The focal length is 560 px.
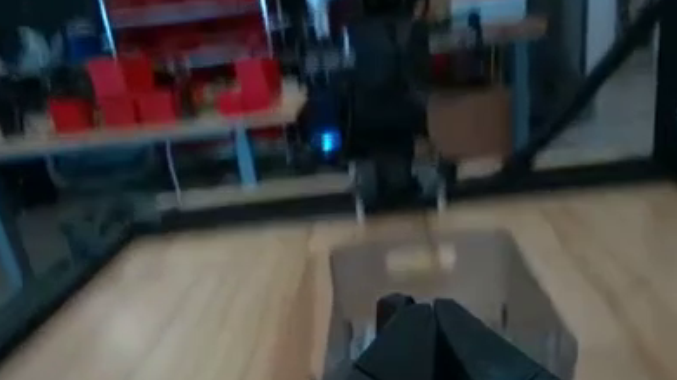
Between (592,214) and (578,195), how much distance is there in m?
0.074

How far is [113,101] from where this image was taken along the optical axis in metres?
2.395

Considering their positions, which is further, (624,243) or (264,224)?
(264,224)

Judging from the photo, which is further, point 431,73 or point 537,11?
point 537,11

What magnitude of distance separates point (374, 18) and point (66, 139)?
2.155m

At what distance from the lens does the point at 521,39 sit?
2.379 meters

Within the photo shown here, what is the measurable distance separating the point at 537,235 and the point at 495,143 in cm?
207.6

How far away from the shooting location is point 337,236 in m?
0.711

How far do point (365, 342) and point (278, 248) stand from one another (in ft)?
0.916

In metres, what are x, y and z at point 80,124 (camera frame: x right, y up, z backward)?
(-1.083, 0.273, -2.497)

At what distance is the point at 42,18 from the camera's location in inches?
187.67

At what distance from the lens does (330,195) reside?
0.837 m

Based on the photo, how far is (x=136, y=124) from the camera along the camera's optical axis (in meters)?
2.405

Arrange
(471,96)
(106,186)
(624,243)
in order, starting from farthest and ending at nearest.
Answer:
(106,186) > (471,96) > (624,243)

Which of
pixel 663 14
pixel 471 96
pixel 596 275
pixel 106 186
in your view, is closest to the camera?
pixel 596 275

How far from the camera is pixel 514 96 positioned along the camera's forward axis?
2541 millimetres

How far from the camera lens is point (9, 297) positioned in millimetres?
3041

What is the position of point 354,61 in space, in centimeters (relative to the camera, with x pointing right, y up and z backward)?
(1.8, 12.5, -56.4)

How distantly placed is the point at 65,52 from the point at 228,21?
136.1 centimetres

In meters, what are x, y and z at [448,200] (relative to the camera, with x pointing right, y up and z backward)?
(0.154, -0.015, -0.772)

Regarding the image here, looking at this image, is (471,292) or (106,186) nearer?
(471,292)

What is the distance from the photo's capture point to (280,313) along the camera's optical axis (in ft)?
1.754

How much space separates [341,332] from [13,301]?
10.114 ft
